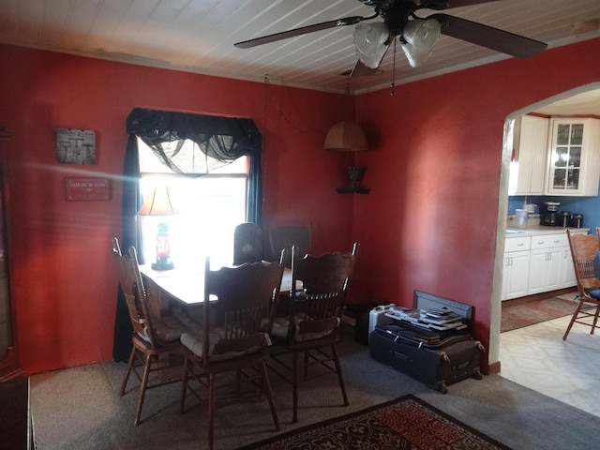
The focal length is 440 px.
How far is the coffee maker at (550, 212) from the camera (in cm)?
584.0
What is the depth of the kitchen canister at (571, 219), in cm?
573.0
